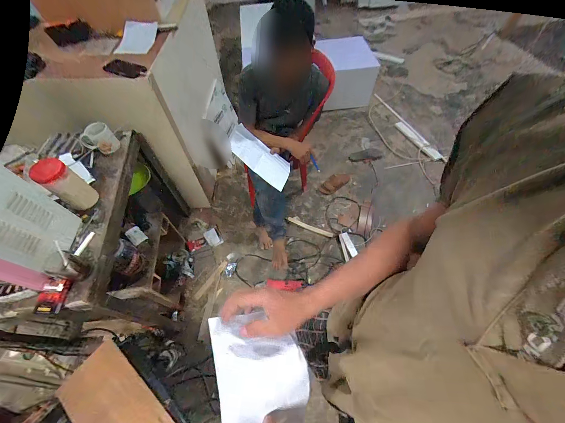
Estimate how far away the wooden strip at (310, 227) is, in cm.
159.2
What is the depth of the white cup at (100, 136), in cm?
98.5
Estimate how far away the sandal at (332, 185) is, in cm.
175.7
